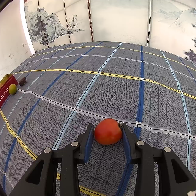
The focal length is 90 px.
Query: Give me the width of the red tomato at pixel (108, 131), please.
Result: About 31 millimetres.
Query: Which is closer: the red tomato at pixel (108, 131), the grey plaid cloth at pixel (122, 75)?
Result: The red tomato.
